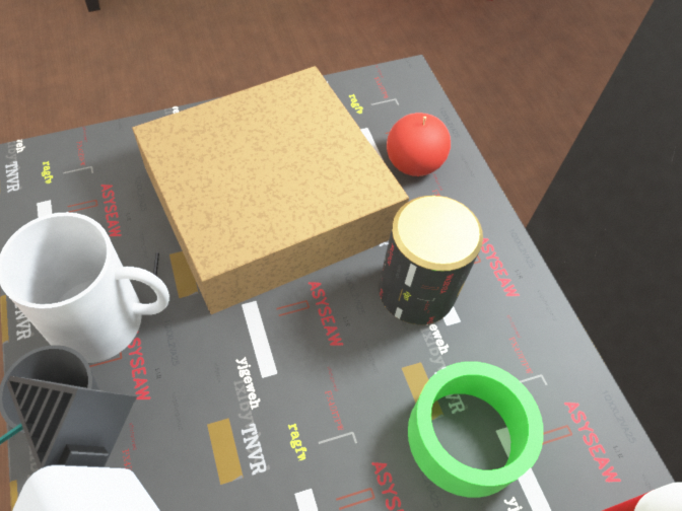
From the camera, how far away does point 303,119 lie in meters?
0.624

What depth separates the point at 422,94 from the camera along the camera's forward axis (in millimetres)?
744

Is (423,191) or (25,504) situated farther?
(423,191)

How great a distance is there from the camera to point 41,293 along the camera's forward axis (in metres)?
0.539

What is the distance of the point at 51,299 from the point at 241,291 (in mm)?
178

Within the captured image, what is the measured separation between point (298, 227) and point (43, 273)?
232 millimetres

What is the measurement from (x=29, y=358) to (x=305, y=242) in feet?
0.806

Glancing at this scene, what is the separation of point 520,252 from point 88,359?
1.403 feet

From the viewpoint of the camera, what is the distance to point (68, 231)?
512 millimetres

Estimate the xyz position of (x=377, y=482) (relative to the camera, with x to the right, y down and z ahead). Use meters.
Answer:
(0.029, 0.186, 0.509)

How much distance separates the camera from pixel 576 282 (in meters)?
1.202

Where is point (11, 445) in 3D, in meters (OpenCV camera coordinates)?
(-0.278, 0.161, 0.503)

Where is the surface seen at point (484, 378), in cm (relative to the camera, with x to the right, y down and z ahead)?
(11.8, 10.1, 51.7)

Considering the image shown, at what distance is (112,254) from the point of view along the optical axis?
18.91 inches

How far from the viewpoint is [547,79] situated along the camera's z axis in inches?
79.61

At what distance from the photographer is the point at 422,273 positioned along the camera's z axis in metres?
0.503

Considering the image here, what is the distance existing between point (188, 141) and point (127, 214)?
105 millimetres

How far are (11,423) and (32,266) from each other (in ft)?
0.475

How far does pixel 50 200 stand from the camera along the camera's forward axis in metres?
0.635
